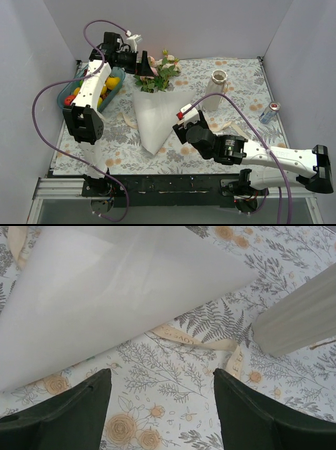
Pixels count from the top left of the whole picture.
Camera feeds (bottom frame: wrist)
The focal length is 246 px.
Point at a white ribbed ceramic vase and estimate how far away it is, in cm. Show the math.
Location: (314, 310)
Edges: (302, 285), (335, 335)
Size in pixels = sqrt((335 - 302)^2 + (335 - 285)^2) = 60 px
Physical size: about 7.6 cm
Distance = focal length * physical size / size in pixels = 246 * 7.6 / 60 = 31.2 cm
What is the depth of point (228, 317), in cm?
42.6
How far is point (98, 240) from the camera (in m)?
0.329
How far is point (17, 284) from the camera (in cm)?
30.4
